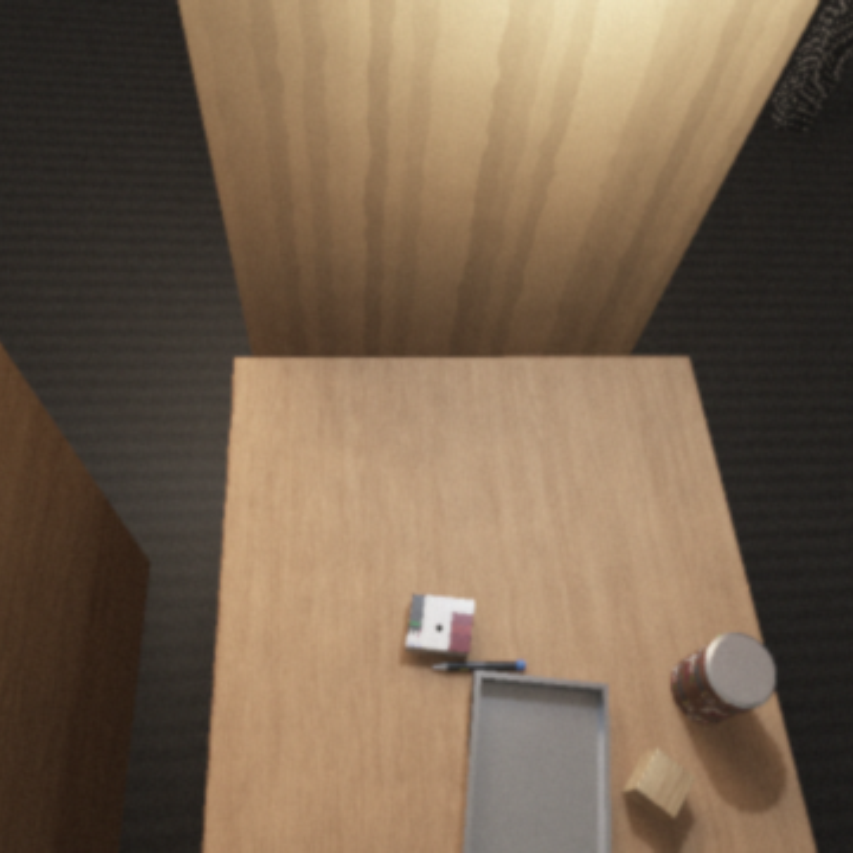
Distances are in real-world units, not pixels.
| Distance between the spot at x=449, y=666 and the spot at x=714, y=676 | 11 in |
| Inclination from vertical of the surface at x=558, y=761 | 90° |
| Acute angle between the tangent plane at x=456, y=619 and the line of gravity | 89° |
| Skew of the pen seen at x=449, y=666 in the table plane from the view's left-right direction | 1° |
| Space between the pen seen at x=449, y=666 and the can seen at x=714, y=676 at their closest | 6 in |
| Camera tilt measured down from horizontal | 61° |
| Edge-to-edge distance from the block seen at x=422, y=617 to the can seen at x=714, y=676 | 9 in |
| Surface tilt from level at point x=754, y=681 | 0° |
